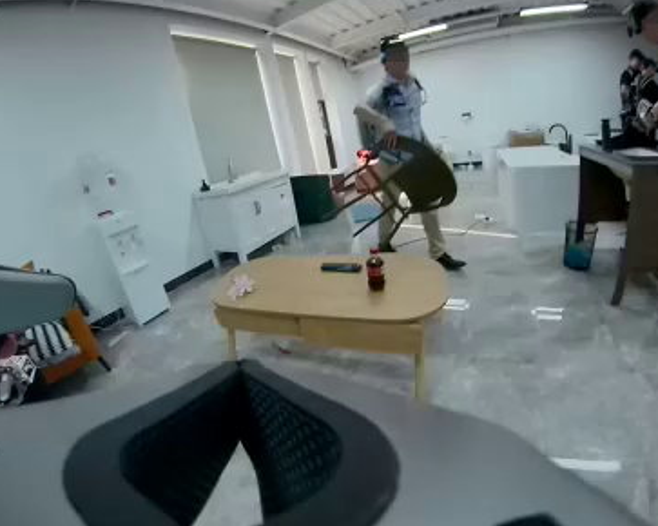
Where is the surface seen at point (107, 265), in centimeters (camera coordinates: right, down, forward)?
(-167.7, 6.4, 166.4)

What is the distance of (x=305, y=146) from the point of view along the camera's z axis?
4.33m

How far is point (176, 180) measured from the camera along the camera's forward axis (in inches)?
84.29

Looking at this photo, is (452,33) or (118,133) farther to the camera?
(452,33)

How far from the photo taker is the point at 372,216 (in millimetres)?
3466

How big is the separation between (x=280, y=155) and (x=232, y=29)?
181.8cm

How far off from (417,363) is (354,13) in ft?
15.96

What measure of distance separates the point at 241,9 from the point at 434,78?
4183 mm

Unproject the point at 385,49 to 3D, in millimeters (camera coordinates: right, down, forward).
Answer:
(437, -1322, 1498)

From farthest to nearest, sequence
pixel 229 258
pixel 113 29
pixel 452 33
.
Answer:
pixel 452 33 → pixel 229 258 → pixel 113 29

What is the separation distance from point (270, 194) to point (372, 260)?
192.5 centimetres

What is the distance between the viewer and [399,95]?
1.62 m

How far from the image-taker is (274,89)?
132.56 inches

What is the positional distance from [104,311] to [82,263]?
0.43 meters

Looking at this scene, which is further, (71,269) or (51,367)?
(71,269)

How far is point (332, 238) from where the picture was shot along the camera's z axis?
296.4 cm

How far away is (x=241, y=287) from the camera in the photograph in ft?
3.65

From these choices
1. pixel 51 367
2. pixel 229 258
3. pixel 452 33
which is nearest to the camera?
pixel 51 367

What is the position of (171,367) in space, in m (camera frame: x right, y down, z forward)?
(-0.851, 0.621, 1.341)

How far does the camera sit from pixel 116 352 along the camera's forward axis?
1428 mm

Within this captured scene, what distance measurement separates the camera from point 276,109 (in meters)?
3.48

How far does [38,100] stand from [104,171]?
779 millimetres

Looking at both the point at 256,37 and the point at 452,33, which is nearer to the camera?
the point at 256,37
